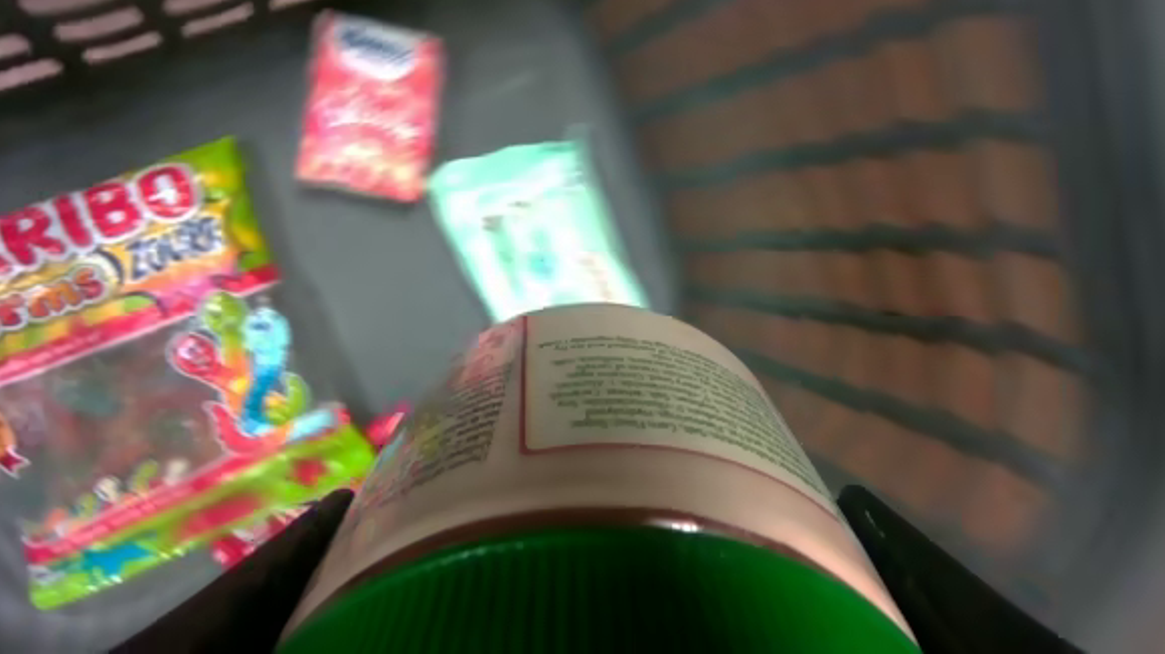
### Would a stick that only spans the distance from the camera to the green-lidded jar be long enough to touch the red packet at [373, 109] from the camera?
no

### Moving the center of a region of interest from the red packet at [373, 109] over to the green-lidded jar, is the horizontal move to the left or right?
right

### Is the red packet at [373, 109]'s center x pixel coordinate less than the green-lidded jar's?
yes

### Compared with the green-lidded jar, does the pale green packet at [538, 232] need the focus ring turned more toward minimum focus?
no

